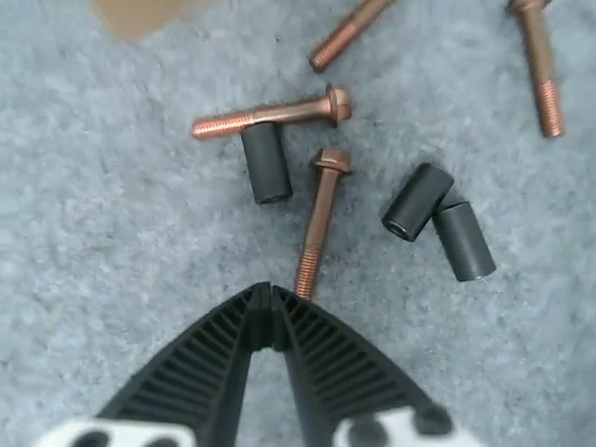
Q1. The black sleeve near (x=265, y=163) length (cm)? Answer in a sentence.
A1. Measured along its longest side, the black sleeve near (x=265, y=163) is about 3.1 centimetres.

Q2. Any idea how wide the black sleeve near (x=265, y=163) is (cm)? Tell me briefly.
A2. Edge to edge, the black sleeve near (x=265, y=163) spans 1.6 centimetres.

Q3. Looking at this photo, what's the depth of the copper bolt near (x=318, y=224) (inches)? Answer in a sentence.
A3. The estimated depth of the copper bolt near (x=318, y=224) from the camera is 6.9 inches.

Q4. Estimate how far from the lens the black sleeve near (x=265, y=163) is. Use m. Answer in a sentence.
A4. The distance from the camera to the black sleeve near (x=265, y=163) is 0.168 metres.

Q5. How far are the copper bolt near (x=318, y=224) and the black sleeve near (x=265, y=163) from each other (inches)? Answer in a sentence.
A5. The straight-line distance between the copper bolt near (x=318, y=224) and the black sleeve near (x=265, y=163) is 1.3 inches.

